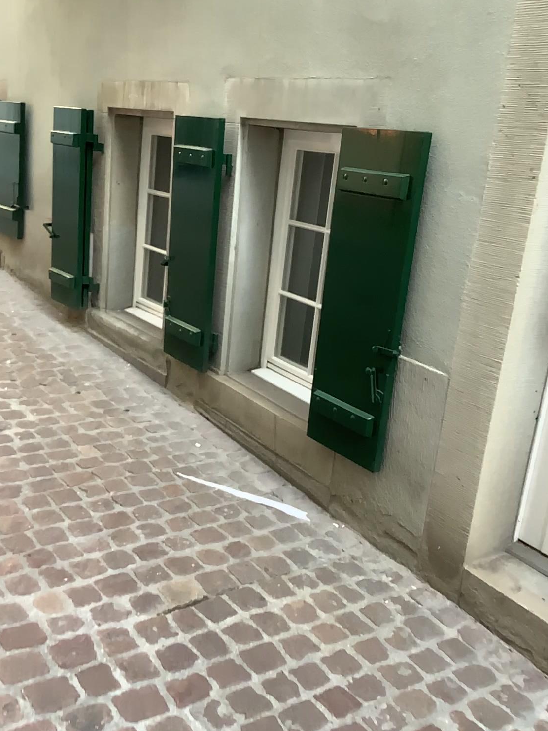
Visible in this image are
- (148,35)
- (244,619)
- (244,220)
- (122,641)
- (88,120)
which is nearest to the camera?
(122,641)

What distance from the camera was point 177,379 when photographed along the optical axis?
3.64 m

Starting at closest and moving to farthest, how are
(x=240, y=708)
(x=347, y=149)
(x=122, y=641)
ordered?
(x=240, y=708) < (x=122, y=641) < (x=347, y=149)

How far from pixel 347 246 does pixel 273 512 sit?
0.93 m

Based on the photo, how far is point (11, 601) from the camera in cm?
203

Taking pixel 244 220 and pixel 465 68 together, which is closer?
pixel 465 68

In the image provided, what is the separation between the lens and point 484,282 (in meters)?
2.12

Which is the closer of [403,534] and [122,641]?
[122,641]

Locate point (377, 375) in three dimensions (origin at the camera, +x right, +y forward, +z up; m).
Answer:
(0.32, 2.44, -0.03)

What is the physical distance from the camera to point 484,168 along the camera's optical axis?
81.8 inches

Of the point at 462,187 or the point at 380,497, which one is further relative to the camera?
the point at 380,497

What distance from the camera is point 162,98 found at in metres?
3.57

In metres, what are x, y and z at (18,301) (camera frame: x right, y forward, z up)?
(-1.54, 4.75, 0.39)

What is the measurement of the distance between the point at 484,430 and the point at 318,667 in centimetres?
77

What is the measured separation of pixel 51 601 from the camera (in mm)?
2059

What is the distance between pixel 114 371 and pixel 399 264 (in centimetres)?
192

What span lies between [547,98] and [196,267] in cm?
179

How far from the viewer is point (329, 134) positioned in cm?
294

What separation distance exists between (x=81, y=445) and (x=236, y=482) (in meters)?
0.62

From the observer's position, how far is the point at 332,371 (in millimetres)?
2606

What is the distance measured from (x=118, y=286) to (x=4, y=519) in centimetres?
206

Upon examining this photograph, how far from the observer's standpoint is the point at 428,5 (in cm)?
221

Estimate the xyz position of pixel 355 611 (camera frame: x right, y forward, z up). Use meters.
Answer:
(0.23, 2.20, -0.69)
